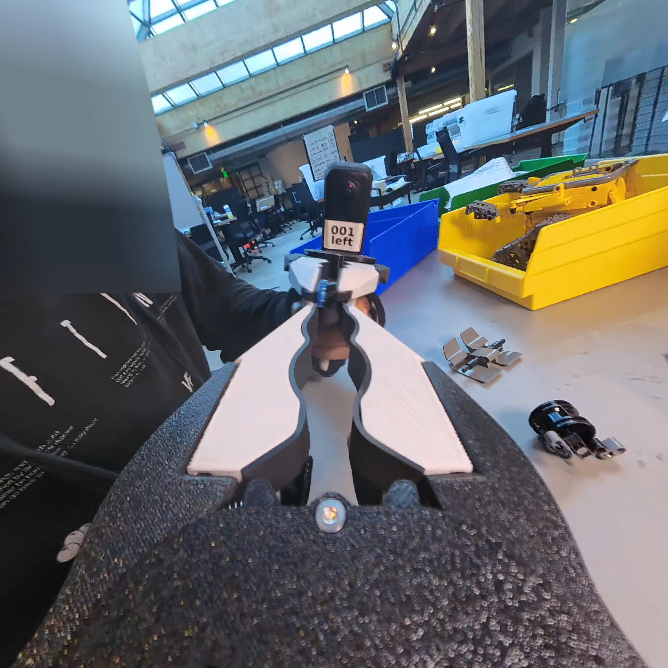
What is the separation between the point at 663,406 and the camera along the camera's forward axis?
7.82 inches

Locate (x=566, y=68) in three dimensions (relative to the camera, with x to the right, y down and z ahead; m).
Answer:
(3.483, -3.979, 4.204)

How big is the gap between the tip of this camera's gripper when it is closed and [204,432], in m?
0.096

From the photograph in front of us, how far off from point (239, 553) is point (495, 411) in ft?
0.798

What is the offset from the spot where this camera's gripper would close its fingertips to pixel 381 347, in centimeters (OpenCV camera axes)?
(1.7, 1.9, -5.0)

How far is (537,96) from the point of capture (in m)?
4.449

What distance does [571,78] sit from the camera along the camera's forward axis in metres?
4.184

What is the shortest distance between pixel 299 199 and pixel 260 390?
4585 millimetres

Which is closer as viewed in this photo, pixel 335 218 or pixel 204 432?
pixel 204 432

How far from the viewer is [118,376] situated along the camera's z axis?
210 millimetres

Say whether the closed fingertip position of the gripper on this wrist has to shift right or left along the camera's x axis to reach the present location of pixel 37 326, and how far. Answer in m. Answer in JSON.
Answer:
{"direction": "left", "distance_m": 0.190}

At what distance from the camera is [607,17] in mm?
3582

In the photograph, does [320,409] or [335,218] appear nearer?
[335,218]

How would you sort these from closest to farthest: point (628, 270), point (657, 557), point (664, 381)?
point (657, 557), point (664, 381), point (628, 270)

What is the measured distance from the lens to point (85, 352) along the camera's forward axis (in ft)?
0.647

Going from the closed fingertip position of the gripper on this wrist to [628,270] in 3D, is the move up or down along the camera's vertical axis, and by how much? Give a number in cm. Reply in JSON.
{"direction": "up", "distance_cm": 6.0}

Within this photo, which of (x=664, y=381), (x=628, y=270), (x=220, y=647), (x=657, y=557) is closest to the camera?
(x=220, y=647)

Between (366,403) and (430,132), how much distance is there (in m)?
5.167

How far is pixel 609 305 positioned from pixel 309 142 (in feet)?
7.722

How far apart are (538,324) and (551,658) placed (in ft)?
1.139

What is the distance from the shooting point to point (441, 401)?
0.080 meters

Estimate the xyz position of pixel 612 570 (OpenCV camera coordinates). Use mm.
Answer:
(138, 117, 139)

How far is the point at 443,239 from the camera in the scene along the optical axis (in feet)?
1.570

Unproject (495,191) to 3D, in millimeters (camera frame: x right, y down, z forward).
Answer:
(342, -302, 594)

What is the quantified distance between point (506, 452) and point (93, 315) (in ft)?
0.902

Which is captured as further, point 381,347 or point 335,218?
point 335,218

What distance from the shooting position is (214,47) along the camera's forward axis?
3.913 metres
